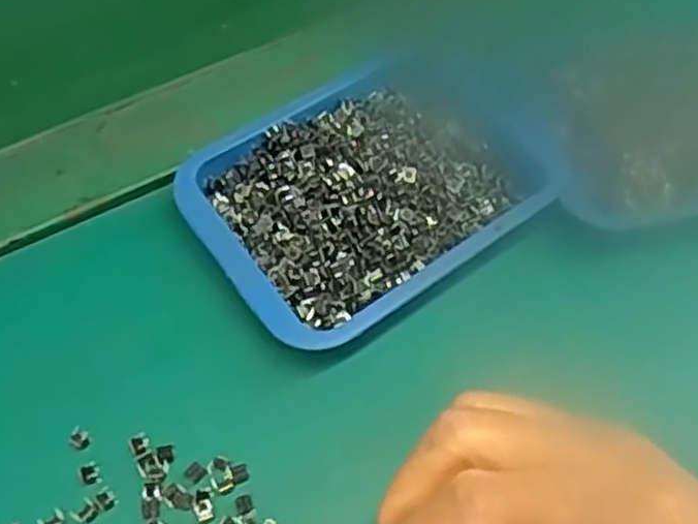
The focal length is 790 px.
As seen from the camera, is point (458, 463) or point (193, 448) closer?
point (458, 463)

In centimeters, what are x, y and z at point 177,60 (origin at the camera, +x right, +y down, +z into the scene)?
(-9.6, -11.3, 44.4)

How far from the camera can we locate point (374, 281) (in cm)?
34.1

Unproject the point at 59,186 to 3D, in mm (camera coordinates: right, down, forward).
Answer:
(-136, -35, 374)

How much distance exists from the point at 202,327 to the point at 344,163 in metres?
0.10

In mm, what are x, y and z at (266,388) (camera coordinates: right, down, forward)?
(-34, 52, 328)

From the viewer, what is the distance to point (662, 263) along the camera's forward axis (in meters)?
0.36

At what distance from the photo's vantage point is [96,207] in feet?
1.22

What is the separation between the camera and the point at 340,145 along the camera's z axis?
369mm

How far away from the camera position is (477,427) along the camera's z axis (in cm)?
20.1

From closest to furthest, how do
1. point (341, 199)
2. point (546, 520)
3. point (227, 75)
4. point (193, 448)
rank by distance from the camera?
point (546, 520) < point (193, 448) < point (341, 199) < point (227, 75)

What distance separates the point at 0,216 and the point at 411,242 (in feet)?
0.62

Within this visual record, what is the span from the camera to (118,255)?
14.21 inches

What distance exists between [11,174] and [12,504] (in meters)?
0.15

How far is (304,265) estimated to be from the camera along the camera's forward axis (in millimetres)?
338

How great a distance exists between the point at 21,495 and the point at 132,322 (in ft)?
0.26

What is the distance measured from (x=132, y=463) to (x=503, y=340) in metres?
0.16

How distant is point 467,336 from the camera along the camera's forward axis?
1.082ft

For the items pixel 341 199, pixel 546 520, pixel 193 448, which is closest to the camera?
pixel 546 520

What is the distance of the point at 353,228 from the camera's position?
13.59 inches

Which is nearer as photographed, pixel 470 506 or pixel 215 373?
pixel 470 506

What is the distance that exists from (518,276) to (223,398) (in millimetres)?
135

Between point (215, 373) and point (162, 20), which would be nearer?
point (215, 373)
